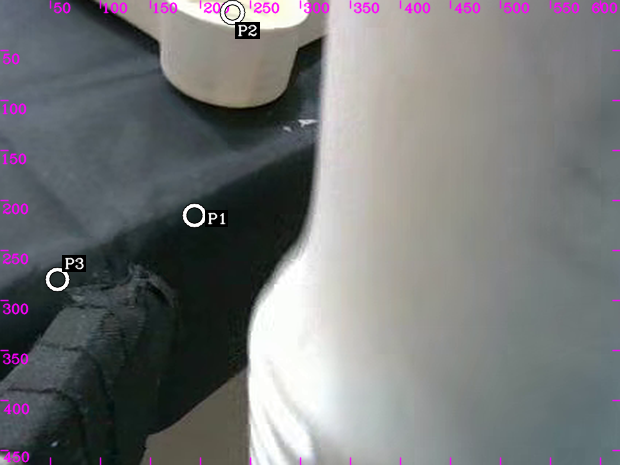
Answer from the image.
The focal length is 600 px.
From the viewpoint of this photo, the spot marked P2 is 23.2 centimetres away.
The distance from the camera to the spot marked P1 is 18.2 centimetres.
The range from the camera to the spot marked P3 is 15.6 centimetres.
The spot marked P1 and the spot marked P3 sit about 4.4 centimetres from each other.
